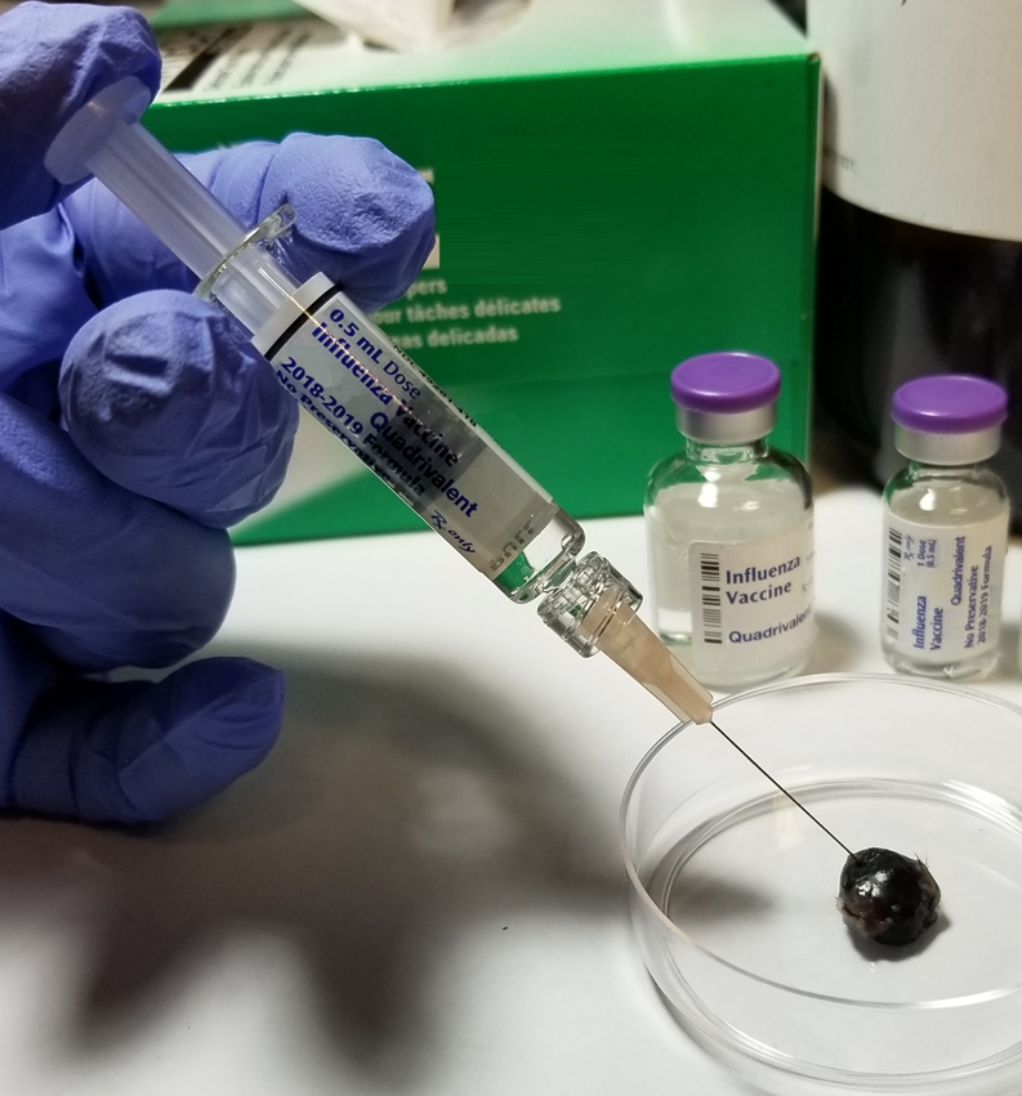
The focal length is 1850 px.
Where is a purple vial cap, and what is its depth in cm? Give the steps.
Position in the image: (724, 383)
Edge pixels: (670, 385), (780, 380)
Apparent span = sqrt((780 - 670)^2 + (385 - 380)^2) = 110 px
Actual span ≈ 1.4 cm
Depth = focal length * actual span / apparent span = 1850 * 1.4 / 110 = 23.5 cm
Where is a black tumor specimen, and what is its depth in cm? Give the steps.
Position in the image: (888, 897)
Edge pixels: (843, 868), (932, 924)
Apparent span = sqrt((932 - 843)^2 + (924 - 868)^2) = 105 px
Actual span ≈ 1.1 cm
Depth = focal length * actual span / apparent span = 1850 * 1.1 / 105 = 19.4 cm
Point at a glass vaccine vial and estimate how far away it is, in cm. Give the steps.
Position in the image: (732, 528)
Edge pixels: (719, 353), (740, 685)
Apparent span = sqrt((740 - 719)^2 + (685 - 353)^2) = 333 px
Actual span ≈ 4.3 cm
Depth = focal length * actual span / apparent span = 1850 * 4.3 / 333 = 23.9 cm
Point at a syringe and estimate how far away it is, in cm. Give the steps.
Position in the image: (380, 405)
Edge pixels: (77, 115), (844, 849)
Apparent span = sqrt((844 - 77)^2 + (849 - 115)^2) = 1062 px
Actual span ≈ 11.3 cm
Depth = focal length * actual span / apparent span = 1850 * 11.3 / 1062 = 19.7 cm
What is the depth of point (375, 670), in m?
0.247
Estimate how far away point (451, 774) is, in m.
0.226
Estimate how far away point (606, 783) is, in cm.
22.3
